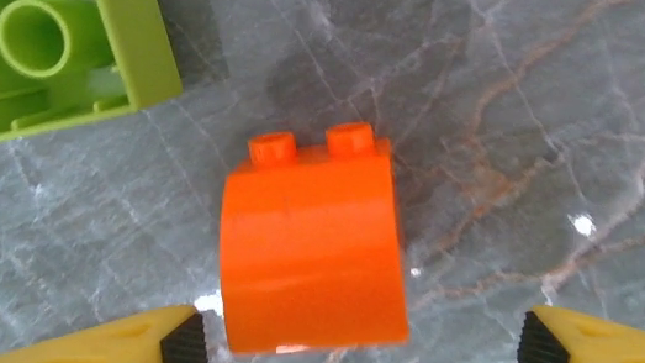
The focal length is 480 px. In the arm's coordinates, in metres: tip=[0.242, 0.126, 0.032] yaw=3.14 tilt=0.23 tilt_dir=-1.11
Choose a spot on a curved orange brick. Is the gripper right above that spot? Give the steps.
Curved orange brick: at (315, 242)
Spot straight below the gripper: (362, 326)
Error right in the picture ≈ -0.007 m
Error up in the picture ≈ 0.020 m
Picture right, in the arm's axes = (cos(yaw), sin(yaw)) = (cos(3.14), sin(3.14)) = (-1.000, 0.002)
Picture up, in the arm's axes = (-sin(yaw), cos(yaw)) = (-0.002, -1.000)
Move = error right * picture right + error up * picture up = -0.007 * (-1.000, 0.002) + 0.020 * (-0.002, -1.000) = (0.007, -0.020) m
New position = tip + move = (0.242, 0.126) + (0.007, -0.020) = (0.249, 0.106) m
Distance to move = sqrt(0.007^2 + (-0.020)^2) = 0.021 m
Lined up (within 0.02 m)? 0.021 >= 0.02, so no
